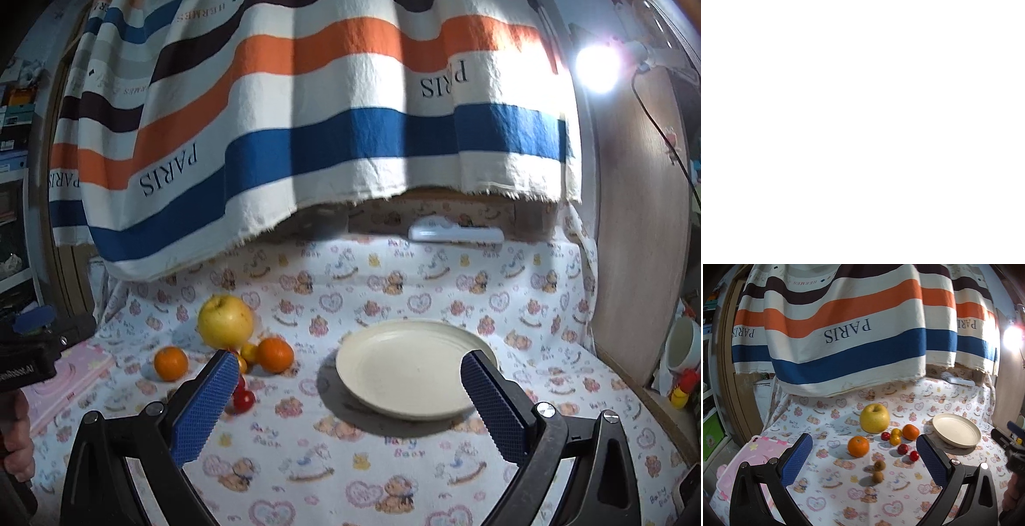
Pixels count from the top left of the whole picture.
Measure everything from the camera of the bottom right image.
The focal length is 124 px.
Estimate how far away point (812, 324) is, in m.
0.256
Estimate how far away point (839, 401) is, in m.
0.388
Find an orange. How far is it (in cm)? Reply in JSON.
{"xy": [858, 446], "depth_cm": 25.0}
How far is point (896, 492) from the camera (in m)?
0.173
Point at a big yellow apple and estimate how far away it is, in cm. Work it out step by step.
Pixel: (874, 418)
Edge pixels: (859, 418), (890, 418)
Span in pixels = 890 - 859 = 31 px
True span ≈ 8.3 cm
Distance = focal length · true span / span in pixels = 124 · 8.3 / 31 = 33.2 cm
